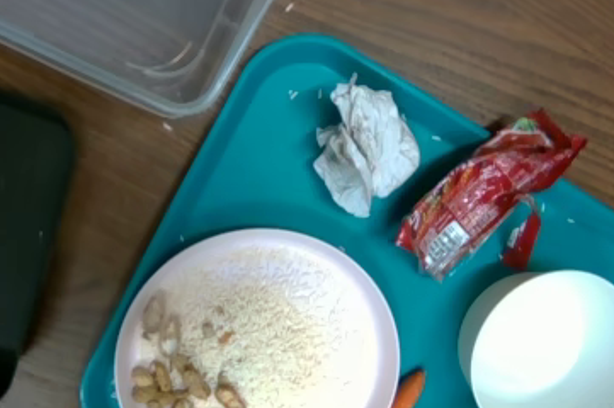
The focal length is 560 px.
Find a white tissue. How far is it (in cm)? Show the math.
Location: (368, 162)
Edge pixels: (323, 178), (396, 109)
Span in the image = sqrt((396 - 323)**2 + (178 - 109)**2) = 100 px
Actual span ~ 5.9 cm
Distance from the camera = focal length * actual span / span in the image = 560 * 5.9 / 100 = 33.0 cm
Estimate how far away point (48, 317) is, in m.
0.358
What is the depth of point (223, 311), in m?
0.362
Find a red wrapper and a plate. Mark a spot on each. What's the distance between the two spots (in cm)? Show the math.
Red wrapper: pixel (519, 162), depth ~ 35.2 cm
Plate: pixel (296, 247), depth ~ 35.7 cm
Difference in the image plane ~ 15.2 cm
Depth difference = 35.7 - 35.2 = 0.5 cm
Total distance = sqrt(difference in the image plane**2 + depth difference**2) = sqrt(15.2**2 + 0.5**2) = 15.2 cm
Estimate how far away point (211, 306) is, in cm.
36.1
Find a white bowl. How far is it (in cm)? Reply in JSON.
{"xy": [548, 328], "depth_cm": 38.4}
